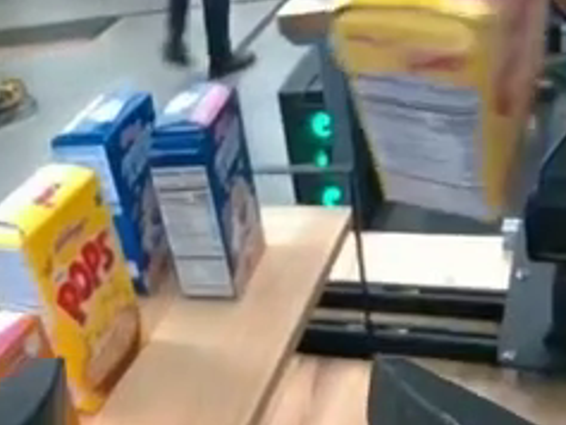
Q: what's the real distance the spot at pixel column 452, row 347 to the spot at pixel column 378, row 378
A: 55.8 centimetres.
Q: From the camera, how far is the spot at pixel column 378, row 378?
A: 10.6 centimetres.
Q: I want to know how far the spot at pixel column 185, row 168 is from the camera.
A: 46.1 centimetres.
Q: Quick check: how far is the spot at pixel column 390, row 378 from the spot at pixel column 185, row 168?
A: 36.9 centimetres.
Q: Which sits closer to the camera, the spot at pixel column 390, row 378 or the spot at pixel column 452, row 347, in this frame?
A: The spot at pixel column 390, row 378.
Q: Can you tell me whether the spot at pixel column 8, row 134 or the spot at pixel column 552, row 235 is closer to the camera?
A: The spot at pixel column 552, row 235.
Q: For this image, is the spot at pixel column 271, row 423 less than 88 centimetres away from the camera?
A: Yes.
